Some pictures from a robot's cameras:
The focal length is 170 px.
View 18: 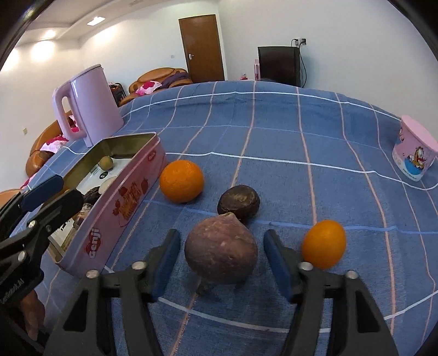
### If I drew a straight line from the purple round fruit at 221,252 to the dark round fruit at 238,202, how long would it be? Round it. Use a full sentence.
The purple round fruit at 221,252 and the dark round fruit at 238,202 are 6 centimeters apart.

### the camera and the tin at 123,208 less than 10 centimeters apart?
no

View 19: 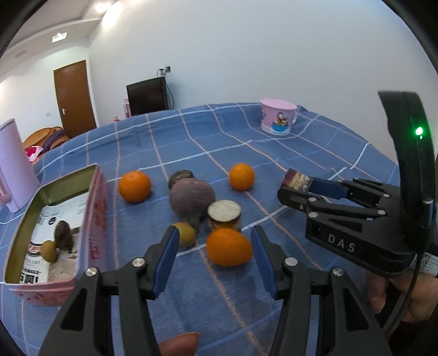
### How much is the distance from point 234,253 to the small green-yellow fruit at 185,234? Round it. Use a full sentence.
Going straight from point 234,253 to the small green-yellow fruit at 185,234 covers 5 centimeters.

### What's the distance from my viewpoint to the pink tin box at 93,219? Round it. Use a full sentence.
In camera coordinates, the pink tin box at 93,219 has a depth of 14 centimeters.

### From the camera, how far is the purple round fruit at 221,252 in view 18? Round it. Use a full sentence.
The distance between the lens and the purple round fruit at 221,252 in view 18 is 9 centimeters.

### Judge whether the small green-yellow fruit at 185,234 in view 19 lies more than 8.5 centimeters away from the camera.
yes

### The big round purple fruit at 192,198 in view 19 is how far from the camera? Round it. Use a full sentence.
The range from the camera to the big round purple fruit at 192,198 in view 19 is 16 centimeters.

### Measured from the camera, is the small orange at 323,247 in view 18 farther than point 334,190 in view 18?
no

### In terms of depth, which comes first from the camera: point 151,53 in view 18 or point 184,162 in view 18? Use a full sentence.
Of the two, point 151,53 in view 18 and point 184,162 in view 18, the one nearest the camera is point 184,162 in view 18.

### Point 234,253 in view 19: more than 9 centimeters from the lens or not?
yes

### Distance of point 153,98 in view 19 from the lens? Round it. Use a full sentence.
The distance from the camera to point 153,98 in view 19 is 146 centimeters.

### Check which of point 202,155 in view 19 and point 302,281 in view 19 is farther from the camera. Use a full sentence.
Measured from the camera, the farther of point 202,155 in view 19 and point 302,281 in view 19 is point 202,155 in view 19.

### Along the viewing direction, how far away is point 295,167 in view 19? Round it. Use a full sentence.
The distance from the camera to point 295,167 in view 19 is 27 centimeters.

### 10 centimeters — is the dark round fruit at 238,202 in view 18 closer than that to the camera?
no

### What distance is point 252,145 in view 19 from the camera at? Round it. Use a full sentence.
Along the camera's viewing axis, point 252,145 in view 19 is 33 centimeters out.

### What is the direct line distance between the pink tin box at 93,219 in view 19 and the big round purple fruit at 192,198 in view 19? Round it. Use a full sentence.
The distance of the pink tin box at 93,219 in view 19 from the big round purple fruit at 192,198 in view 19 is about 11 centimeters.

